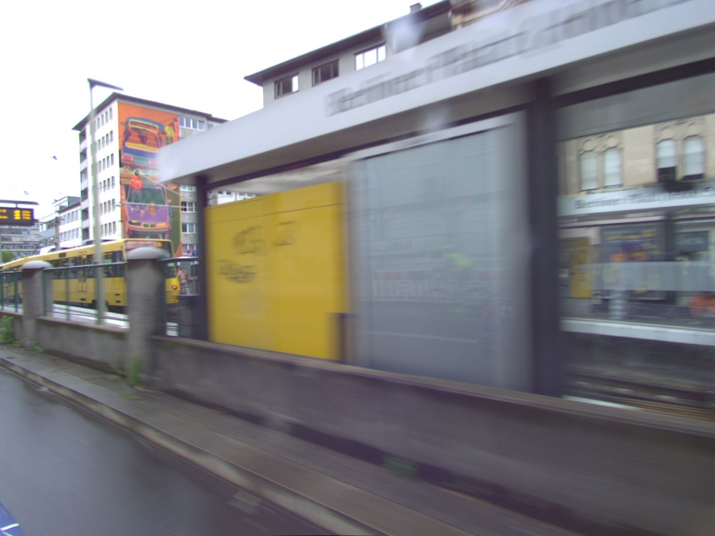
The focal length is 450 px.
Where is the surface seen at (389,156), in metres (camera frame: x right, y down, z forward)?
(0.24, -0.83, 3.41)

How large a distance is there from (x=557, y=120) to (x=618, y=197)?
1.82 ft

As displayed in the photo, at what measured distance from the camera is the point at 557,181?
2732 millimetres

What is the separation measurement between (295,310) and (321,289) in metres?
0.43

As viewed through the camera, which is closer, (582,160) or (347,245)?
(582,160)

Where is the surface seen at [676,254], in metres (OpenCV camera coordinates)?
(1.67, -0.07, 2.47)

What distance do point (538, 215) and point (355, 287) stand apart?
4.84ft

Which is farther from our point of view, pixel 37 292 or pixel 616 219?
pixel 37 292

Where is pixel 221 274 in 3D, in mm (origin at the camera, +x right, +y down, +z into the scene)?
(-1537, 76, 4943)

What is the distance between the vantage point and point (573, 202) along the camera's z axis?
2685mm

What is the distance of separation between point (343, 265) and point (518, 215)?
1540mm

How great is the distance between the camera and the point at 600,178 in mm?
2572

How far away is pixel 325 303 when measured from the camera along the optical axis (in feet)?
13.0

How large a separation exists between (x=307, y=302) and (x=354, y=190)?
1.15 m

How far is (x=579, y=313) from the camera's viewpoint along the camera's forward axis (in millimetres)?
2721

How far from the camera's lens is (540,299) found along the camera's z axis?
9.19 feet

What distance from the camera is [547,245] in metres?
2.78

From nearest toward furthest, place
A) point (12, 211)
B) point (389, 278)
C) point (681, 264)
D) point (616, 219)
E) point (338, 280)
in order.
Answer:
point (681, 264)
point (616, 219)
point (389, 278)
point (338, 280)
point (12, 211)

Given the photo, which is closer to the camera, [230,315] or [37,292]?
[230,315]

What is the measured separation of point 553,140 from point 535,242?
60cm

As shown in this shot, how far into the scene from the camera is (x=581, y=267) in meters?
2.69

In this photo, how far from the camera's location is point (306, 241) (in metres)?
4.11

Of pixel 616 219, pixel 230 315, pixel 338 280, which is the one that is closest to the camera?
pixel 616 219
